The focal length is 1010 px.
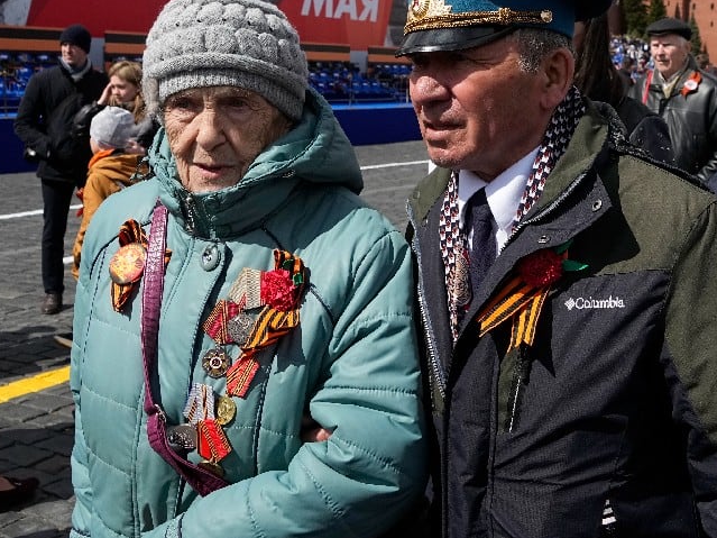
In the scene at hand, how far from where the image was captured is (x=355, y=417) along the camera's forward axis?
5.89ft

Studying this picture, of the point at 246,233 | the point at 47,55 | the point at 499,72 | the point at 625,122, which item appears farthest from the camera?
the point at 47,55

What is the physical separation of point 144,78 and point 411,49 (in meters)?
0.70

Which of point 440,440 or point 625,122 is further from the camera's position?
point 625,122

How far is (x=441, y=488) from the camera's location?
5.92 feet

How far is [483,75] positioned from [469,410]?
570 mm

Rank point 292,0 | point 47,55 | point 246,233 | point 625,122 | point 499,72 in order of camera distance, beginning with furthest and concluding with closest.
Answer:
point 292,0 → point 47,55 → point 625,122 → point 246,233 → point 499,72

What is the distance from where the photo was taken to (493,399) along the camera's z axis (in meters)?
1.67

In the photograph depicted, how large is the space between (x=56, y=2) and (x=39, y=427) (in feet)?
51.8

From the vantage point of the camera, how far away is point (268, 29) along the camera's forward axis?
2065 mm

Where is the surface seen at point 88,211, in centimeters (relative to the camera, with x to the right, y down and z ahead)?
(-171, -37, 670)

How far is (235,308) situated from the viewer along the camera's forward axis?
1934mm

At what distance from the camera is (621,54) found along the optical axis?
38627mm

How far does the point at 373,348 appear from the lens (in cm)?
183

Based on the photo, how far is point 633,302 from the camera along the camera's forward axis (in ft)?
5.19

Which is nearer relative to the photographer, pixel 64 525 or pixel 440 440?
pixel 440 440

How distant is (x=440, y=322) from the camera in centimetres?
180

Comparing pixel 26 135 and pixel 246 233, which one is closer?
pixel 246 233

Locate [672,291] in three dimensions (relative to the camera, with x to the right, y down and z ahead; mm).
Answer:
(506, 37, 1575)

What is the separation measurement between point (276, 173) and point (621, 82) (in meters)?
2.80

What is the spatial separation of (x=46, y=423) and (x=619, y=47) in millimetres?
37586

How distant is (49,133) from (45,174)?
32 centimetres

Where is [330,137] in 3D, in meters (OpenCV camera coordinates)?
(-0.06, -0.27, 2.07)
